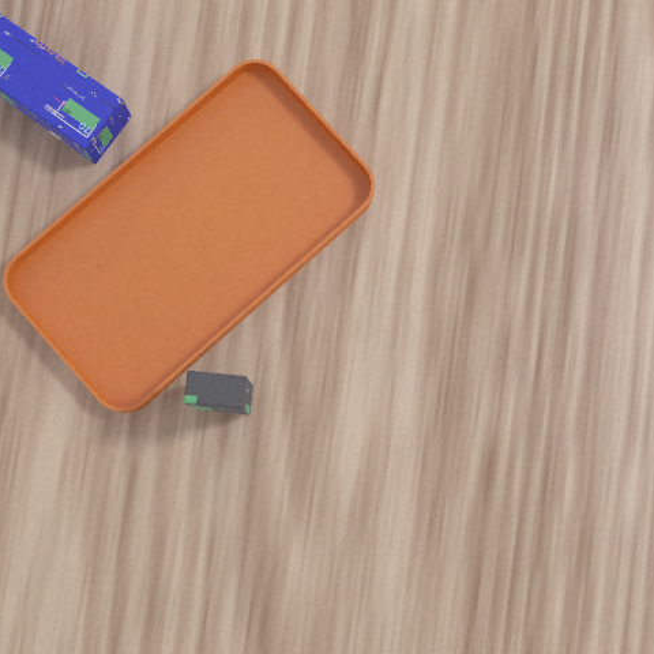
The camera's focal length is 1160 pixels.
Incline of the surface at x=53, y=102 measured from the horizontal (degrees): 0
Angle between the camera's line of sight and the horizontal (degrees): 83
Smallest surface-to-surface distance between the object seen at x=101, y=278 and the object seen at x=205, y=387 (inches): 0.3
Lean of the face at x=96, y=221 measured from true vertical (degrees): 90
